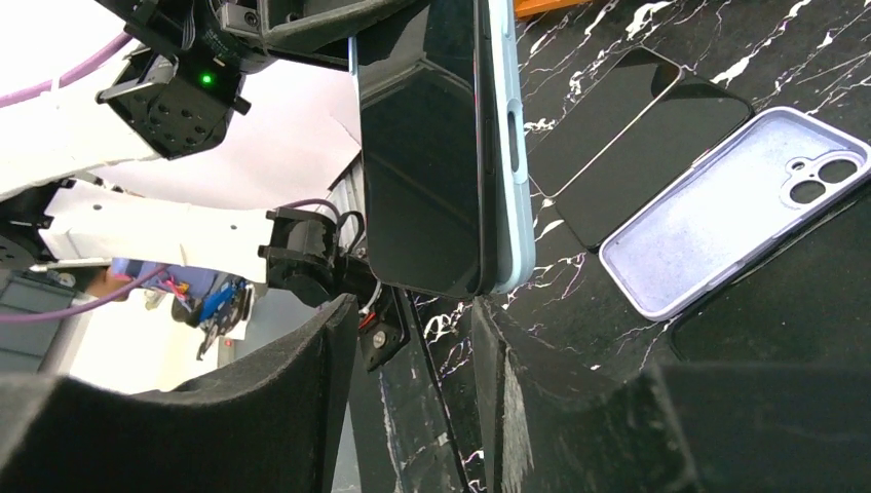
The axial distance from the jaws to the black case at (788, 315) is 4.2 cm.
The Euclidean distance from the gripper fingertips to the light blue phone case at (516, 231) is 4.2 cm.
The lateral offset of the black case at (788, 315) from the gripper fingertips is 20.1 cm right.
